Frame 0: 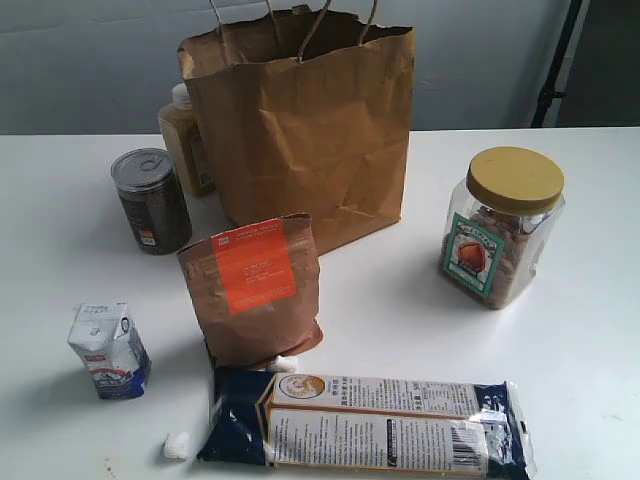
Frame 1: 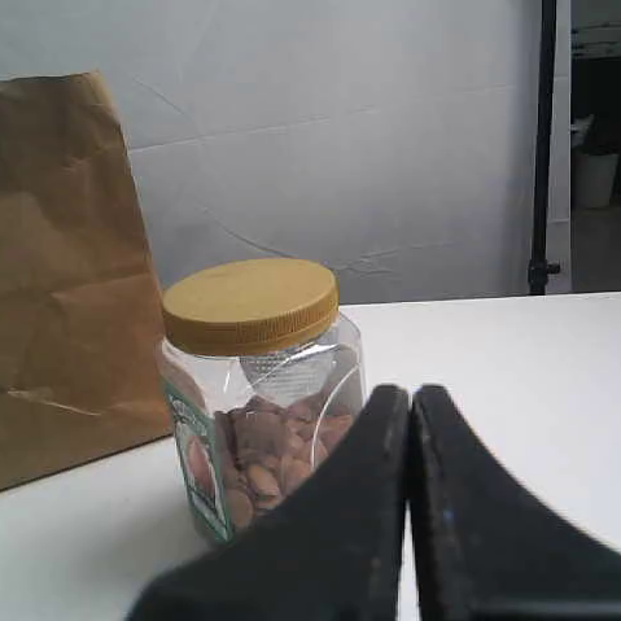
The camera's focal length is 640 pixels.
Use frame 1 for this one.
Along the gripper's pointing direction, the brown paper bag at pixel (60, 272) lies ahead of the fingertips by 12.1 in.
